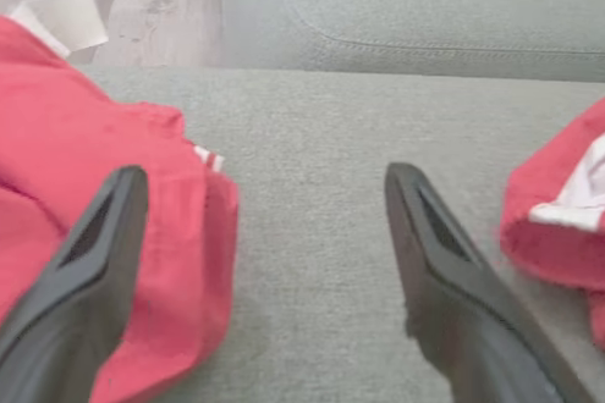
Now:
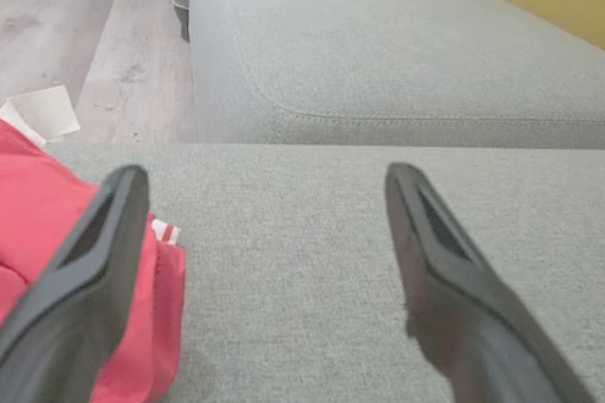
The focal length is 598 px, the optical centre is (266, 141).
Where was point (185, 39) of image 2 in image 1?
out of view
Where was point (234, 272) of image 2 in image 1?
[286, 209]
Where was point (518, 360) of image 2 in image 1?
on the gripper
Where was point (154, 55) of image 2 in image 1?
out of view
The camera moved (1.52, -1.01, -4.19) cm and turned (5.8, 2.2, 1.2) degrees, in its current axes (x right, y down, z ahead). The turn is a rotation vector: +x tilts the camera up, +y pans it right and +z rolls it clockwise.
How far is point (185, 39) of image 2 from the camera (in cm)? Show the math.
Match in image 1: out of view, so can't triangulate
Estimated depth: about 184.8 cm
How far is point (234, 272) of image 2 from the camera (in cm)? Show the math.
Match in image 1: (286, 209)
Lens distortion: small
Without the rotation = (286, 209) rotated by (-5.8, -2.2, -1.2) degrees = (265, 271)
Shift in x = 265 - 234 = 31 px
Pixels from centre = 265 - 266 = -1 px
Depth = (focal length * move right - pixels from centre * move ahead) / shift = (598 * 1.52 - (-1) * (-4.19)) / 31 = (908.96 - 4.19) / 31 = 904.77 / 31 = 29.2 cm
